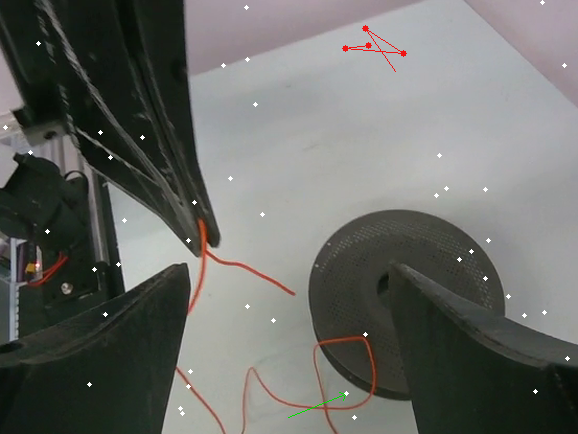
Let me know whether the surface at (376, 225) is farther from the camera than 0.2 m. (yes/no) yes
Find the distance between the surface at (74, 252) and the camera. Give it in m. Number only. 0.560
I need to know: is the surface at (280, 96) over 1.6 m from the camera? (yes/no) no
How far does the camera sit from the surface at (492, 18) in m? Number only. 0.714
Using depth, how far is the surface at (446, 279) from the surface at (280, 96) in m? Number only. 0.412
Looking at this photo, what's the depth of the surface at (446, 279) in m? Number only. 0.426
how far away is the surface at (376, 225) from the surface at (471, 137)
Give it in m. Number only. 0.247
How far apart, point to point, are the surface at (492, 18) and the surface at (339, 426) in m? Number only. 0.706
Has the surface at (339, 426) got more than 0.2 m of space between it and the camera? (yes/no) yes
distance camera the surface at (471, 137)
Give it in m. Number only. 0.597
